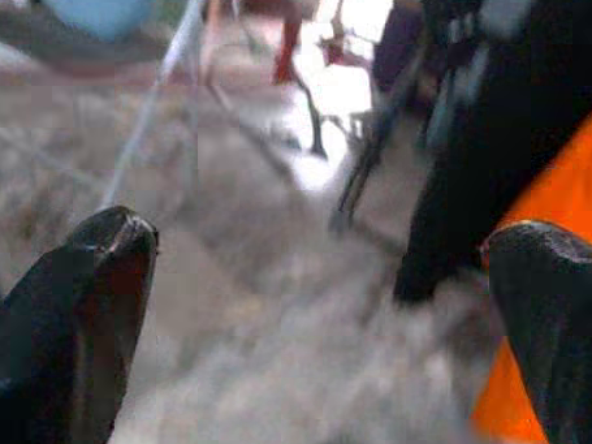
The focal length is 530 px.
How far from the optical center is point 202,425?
845mm

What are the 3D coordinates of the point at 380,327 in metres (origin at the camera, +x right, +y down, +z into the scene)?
(0.182, 0.227, 1.142)

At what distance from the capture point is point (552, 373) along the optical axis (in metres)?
0.08

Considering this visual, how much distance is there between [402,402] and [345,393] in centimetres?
11.2

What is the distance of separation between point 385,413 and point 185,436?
362 mm

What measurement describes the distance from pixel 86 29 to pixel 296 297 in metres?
0.68

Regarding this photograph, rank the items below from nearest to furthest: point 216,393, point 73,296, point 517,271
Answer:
1. point 73,296
2. point 517,271
3. point 216,393

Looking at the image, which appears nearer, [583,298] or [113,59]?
[583,298]

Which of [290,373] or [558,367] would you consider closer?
[558,367]

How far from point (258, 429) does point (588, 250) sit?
0.86 metres

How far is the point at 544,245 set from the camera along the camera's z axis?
0.281ft

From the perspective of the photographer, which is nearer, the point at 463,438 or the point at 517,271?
the point at 517,271

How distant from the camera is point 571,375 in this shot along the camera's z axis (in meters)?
0.07

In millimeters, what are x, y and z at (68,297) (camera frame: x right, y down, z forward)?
(-29, 9, 65)

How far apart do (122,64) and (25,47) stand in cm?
15.5

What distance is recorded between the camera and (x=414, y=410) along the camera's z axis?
979 millimetres

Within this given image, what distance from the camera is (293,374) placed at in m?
0.97

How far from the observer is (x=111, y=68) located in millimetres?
869

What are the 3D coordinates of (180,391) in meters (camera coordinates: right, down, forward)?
(-0.196, 0.286, 0.883)

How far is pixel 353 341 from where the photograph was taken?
1.08 meters

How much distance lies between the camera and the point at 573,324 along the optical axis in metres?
0.07

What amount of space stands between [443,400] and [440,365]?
0.09 metres

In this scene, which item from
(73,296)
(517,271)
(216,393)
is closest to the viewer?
(73,296)
